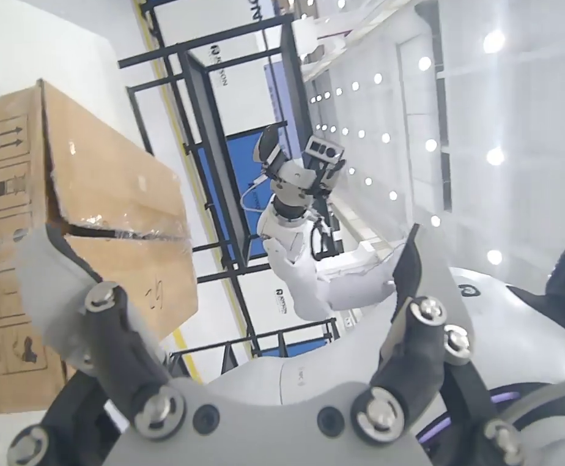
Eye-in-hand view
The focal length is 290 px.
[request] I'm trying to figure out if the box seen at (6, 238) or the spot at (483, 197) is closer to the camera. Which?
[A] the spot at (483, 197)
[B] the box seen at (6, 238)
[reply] [B]
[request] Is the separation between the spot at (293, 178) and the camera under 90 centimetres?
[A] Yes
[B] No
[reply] [A]
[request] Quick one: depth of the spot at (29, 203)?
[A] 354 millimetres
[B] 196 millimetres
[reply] [B]
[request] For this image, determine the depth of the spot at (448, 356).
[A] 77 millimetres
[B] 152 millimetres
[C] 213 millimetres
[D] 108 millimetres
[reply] [A]
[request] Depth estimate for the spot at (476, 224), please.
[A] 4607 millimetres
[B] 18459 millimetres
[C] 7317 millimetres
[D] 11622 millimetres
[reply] [A]
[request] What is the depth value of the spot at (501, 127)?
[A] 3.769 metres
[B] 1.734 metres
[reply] [A]
